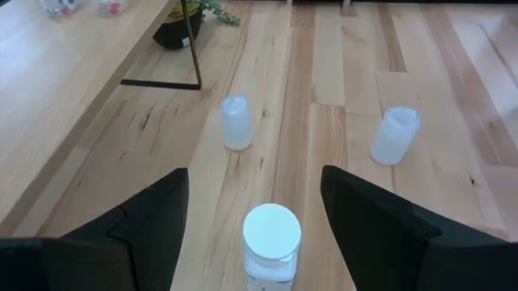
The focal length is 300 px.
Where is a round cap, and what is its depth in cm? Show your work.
Position in the image: (272, 229)
Edges: (242, 231), (300, 231)
Apparent size = 300 - 242 = 58 px
Physical size ≈ 3.9 cm
Distance = focal length × physical size / apparent size = 300 × 3.9 / 58 = 20.2 cm
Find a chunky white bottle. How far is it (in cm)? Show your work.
Position in the image: (237, 124)
Edges: (222, 124), (250, 121)
Apparent size = √((250 - 222)² + (124 - 121)²) = 28 px
Physical size ≈ 3.1 cm
Distance = focal length × physical size / apparent size = 300 × 3.1 / 28 = 33.2 cm
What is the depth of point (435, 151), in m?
0.334
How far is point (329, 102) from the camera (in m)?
0.401
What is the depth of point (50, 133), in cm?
19.2
